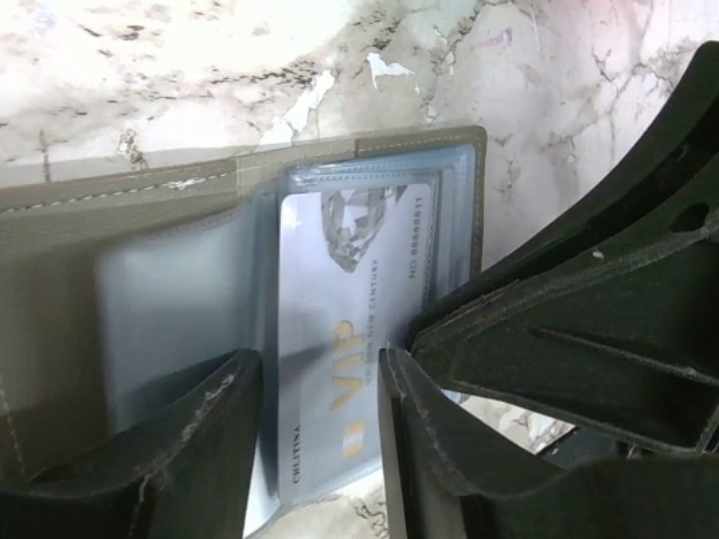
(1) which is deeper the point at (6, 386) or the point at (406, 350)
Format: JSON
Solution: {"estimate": "point at (406, 350)"}
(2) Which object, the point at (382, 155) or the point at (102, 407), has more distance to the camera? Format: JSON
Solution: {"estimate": "point at (382, 155)"}
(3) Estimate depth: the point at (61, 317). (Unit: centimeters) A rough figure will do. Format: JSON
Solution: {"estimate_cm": 11}
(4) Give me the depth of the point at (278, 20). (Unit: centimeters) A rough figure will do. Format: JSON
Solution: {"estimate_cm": 14}
